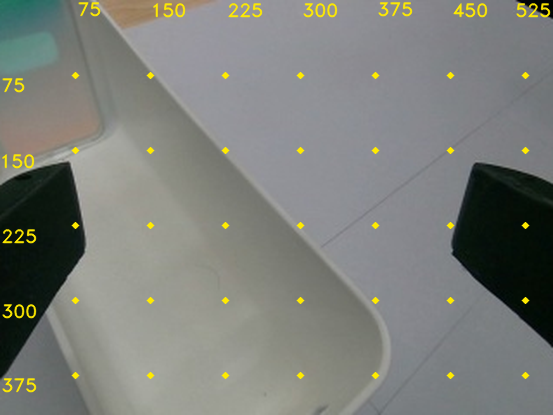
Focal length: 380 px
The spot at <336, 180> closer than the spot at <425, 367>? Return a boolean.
False
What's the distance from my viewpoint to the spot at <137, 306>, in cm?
21.7 cm.
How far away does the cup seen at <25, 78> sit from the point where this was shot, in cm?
23.8 cm.
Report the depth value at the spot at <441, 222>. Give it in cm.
29.7 cm.
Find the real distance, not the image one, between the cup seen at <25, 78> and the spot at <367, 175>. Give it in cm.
26.0 cm.
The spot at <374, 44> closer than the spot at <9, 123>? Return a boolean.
False
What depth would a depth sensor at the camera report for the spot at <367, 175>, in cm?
31.0 cm.
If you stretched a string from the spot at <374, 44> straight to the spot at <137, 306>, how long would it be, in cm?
37.1 cm.
